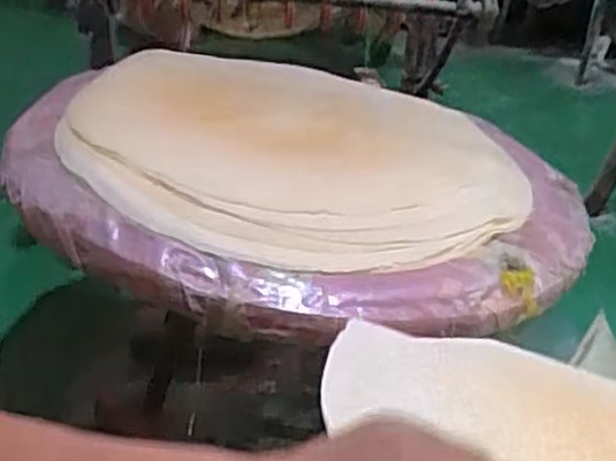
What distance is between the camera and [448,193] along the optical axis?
1013 millimetres

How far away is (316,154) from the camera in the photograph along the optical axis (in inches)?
41.91

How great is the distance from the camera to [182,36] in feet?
6.707

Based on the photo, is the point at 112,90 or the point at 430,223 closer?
the point at 430,223

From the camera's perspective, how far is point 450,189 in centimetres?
102.9

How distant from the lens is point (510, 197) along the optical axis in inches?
41.39

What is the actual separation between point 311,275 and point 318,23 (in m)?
0.970

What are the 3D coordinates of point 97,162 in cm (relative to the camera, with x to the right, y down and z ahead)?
(-25.8, -8.3, 97.6)

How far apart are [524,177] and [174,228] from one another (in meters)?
0.517

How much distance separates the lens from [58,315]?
1.671m

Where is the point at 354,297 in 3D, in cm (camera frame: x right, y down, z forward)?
(5.0, 7.3, 85.7)

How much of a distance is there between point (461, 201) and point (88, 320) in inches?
36.60

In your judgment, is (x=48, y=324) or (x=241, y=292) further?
(x=48, y=324)

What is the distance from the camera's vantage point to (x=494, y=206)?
3.358 ft

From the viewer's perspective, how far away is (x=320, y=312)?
2.798 feet

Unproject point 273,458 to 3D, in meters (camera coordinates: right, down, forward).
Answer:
(-0.015, 0.097, 0.334)

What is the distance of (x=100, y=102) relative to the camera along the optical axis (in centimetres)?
114.1

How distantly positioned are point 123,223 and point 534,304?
49.0 cm

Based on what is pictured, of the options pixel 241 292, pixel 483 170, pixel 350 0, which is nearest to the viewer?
pixel 241 292

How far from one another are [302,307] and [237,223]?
0.141 metres

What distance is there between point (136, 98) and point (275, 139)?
0.219 metres

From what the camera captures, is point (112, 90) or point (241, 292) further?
point (112, 90)

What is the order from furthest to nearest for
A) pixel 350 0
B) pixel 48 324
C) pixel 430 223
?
pixel 48 324
pixel 350 0
pixel 430 223
